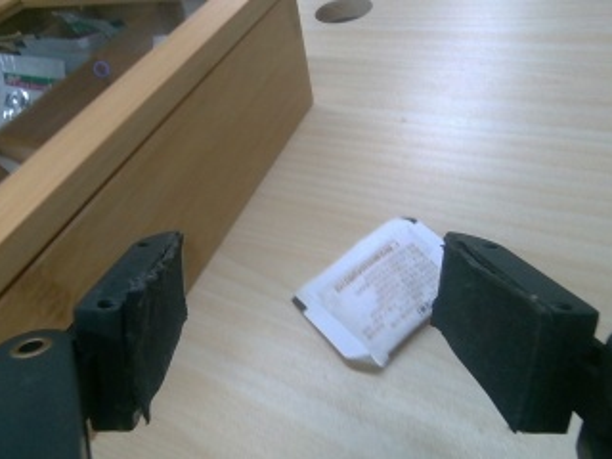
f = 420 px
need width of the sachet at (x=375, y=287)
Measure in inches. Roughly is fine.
around 2 inches
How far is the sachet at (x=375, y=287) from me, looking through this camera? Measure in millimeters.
around 175 millimeters
